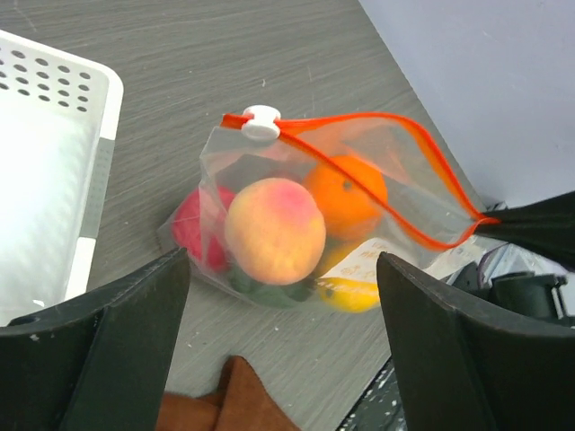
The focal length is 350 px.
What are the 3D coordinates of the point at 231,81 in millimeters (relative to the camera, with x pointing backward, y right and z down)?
(-454, -73, -176)

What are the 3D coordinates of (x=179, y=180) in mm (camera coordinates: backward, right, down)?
(-377, -117, -40)

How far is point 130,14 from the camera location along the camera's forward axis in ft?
1.332

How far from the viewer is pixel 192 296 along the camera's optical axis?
34.8cm

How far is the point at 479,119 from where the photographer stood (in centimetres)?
67.9

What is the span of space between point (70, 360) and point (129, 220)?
0.965 feet

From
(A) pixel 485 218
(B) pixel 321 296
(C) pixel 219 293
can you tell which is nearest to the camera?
(A) pixel 485 218

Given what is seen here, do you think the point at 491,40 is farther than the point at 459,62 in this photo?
No

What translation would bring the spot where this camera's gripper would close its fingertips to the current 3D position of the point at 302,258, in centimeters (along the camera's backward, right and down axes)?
(-9.6, 1.2, 1.2)

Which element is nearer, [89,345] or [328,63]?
[89,345]

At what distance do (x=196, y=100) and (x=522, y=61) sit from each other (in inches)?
21.71

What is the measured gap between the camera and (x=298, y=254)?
24.4cm

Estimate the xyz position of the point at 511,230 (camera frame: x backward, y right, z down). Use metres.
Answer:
(-0.228, 0.146, 0.009)

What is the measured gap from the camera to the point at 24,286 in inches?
10.94

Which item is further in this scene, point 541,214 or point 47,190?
point 47,190

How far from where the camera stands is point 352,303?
285 millimetres

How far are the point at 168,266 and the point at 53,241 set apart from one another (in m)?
0.237

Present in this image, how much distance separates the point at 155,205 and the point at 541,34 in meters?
0.644

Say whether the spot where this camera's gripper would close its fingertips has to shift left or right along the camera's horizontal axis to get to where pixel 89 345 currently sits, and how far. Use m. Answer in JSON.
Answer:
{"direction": "left", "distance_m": 0.039}

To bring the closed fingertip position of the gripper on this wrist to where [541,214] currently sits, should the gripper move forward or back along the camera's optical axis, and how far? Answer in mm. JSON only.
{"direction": "forward", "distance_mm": 66}

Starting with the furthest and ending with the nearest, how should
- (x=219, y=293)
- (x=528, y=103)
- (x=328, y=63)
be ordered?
1. (x=528, y=103)
2. (x=328, y=63)
3. (x=219, y=293)

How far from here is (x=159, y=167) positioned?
370mm

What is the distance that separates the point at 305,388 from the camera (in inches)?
14.93

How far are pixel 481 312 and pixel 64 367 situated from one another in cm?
8.9

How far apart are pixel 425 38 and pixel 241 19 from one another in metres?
0.384

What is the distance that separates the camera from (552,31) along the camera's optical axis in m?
0.550

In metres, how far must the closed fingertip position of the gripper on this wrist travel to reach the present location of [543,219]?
0.173
